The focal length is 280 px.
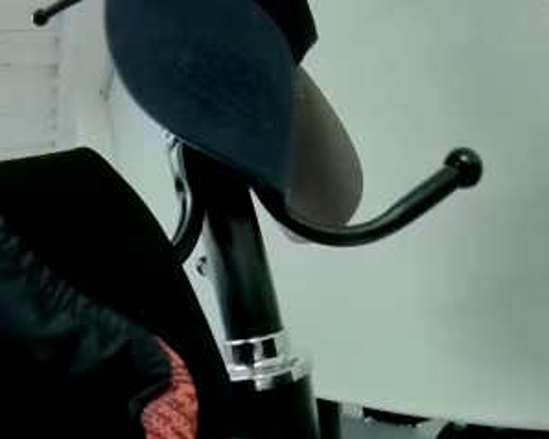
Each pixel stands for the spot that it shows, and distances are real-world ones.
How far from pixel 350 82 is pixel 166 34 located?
489 millimetres

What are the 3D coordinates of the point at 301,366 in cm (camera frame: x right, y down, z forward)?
(1.7, 7.1, 13.1)

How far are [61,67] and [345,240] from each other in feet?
7.57

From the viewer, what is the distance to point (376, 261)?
487mm

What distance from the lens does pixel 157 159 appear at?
114.4 cm

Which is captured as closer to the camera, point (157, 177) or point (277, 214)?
point (277, 214)

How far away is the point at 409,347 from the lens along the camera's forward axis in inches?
17.03

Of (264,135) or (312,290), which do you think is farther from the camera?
(312,290)

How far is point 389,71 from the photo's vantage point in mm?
466

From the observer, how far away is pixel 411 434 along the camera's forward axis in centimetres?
84.0

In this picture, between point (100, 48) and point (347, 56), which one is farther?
point (100, 48)

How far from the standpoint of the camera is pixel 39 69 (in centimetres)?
152.4

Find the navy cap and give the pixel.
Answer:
[210,24]

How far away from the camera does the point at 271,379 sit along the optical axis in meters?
0.12

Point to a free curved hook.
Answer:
(395, 207)

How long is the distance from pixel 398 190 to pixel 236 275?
0.40 metres

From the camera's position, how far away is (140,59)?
0.293 ft

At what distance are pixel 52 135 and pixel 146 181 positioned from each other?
1.84 meters

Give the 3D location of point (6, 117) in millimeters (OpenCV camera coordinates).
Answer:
(-2082, -1036, 1646)
